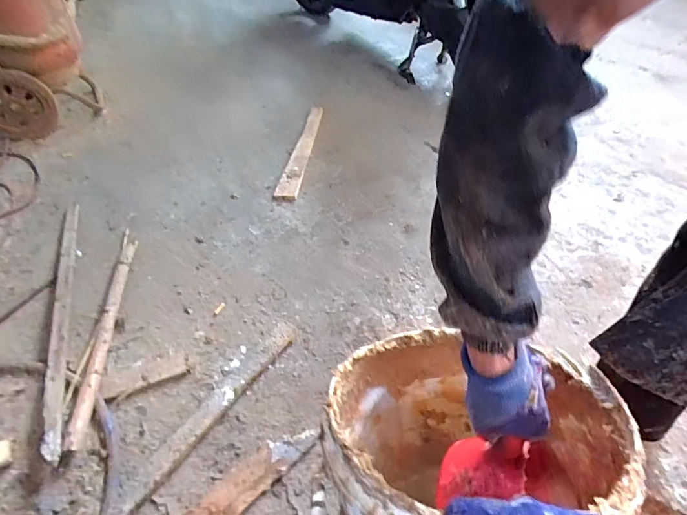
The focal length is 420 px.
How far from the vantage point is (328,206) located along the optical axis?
119.5 centimetres

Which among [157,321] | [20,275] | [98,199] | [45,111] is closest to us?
[157,321]

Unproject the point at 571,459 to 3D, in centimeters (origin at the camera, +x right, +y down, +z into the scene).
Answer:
(28.0, 24.8, 51.1)

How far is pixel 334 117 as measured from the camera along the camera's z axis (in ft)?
4.935

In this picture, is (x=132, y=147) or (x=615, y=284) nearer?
(x=615, y=284)

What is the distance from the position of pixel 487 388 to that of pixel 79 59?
1841mm

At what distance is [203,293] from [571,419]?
81.9 centimetres

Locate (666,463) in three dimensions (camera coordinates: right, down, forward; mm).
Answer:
(574, 367, 741)

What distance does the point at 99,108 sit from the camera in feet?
5.330

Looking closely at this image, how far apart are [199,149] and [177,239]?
0.435m

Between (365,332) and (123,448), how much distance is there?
52.2cm

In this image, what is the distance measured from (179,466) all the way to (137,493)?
77 millimetres

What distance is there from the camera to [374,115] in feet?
5.016

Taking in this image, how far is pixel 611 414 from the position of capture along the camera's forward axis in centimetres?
44.0

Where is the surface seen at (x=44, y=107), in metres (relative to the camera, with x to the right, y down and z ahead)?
(-1.061, -0.532, 1.475)

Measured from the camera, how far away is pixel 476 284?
0.356 m

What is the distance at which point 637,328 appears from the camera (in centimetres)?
52.4

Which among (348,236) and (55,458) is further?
(348,236)

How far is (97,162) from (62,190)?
18.4 cm

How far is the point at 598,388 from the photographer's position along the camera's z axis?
1.515ft

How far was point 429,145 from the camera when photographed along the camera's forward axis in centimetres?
136.5

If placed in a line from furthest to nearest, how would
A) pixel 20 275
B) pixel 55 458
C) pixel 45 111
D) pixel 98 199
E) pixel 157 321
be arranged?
pixel 45 111, pixel 98 199, pixel 20 275, pixel 157 321, pixel 55 458

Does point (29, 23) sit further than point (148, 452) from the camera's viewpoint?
Yes
